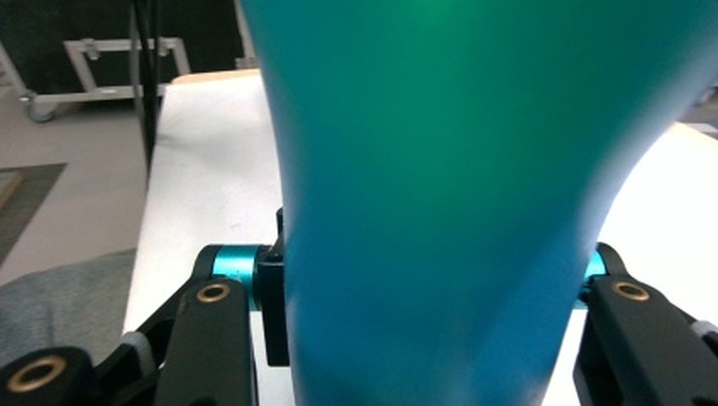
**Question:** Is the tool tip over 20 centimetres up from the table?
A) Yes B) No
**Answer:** B

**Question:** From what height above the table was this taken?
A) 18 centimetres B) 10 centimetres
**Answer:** A

